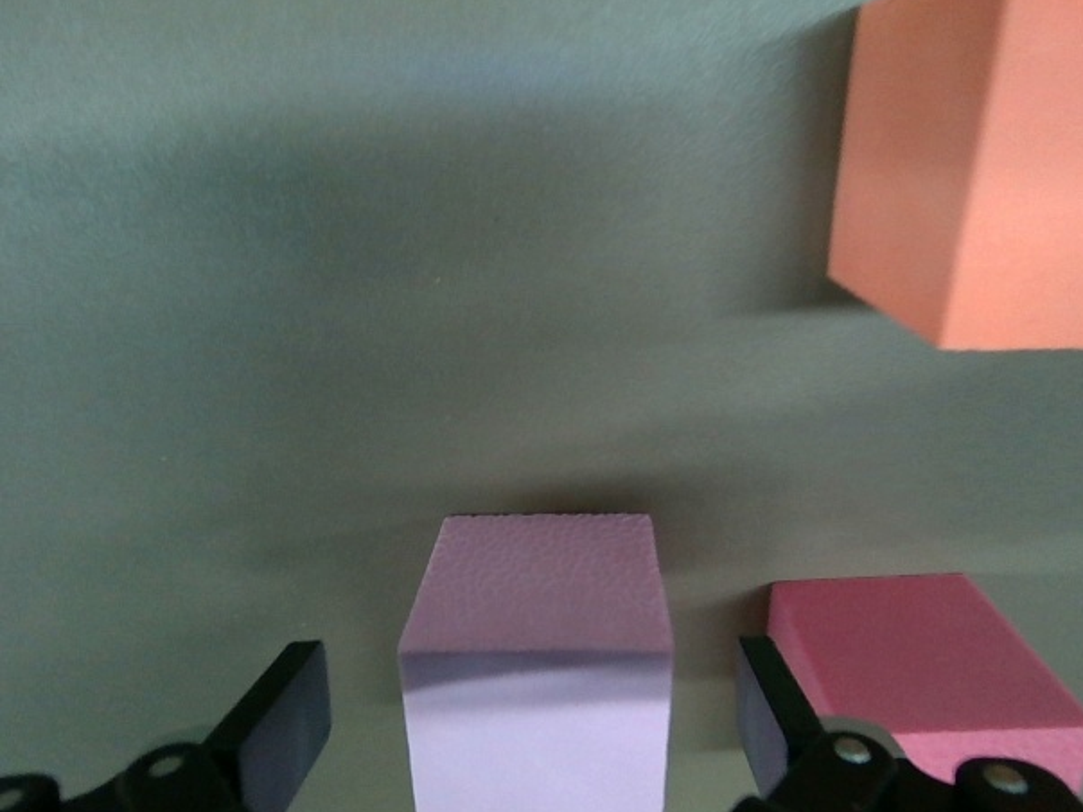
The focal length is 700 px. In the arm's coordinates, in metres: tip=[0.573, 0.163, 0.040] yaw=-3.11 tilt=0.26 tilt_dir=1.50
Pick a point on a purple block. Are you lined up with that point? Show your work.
Purple block: pixel (534, 663)
Spot straight below the gripper: (533, 647)
Offset right in the image ≈ 0.001 m
Offset up in the image ≈ 0.012 m (measured in the arm's xy plane; from this camera angle, the point appears below the landing spot)
Image right, in the arm's axes = (cos(yaw), sin(yaw)) = (cos(-3.11), sin(-3.11)) = (-1.000, -0.032)
Image up, in the arm's axes = (-sin(yaw), cos(yaw)) = (0.032, -1.000)
Move = offset right × image right + offset up × image up = 0.001 × (-1.000, -0.032) + 0.012 × (0.032, -1.000) = (-0.001, -0.012) m
Goal = tip + move = (0.573, 0.163) + (-0.001, -0.012) = (0.572, 0.151) m
Distance to move = √((-0.001)² + (-0.012)²) = 0.012 m
Lined up (within 0.02 m)? 0.012 < 0.02, so yes
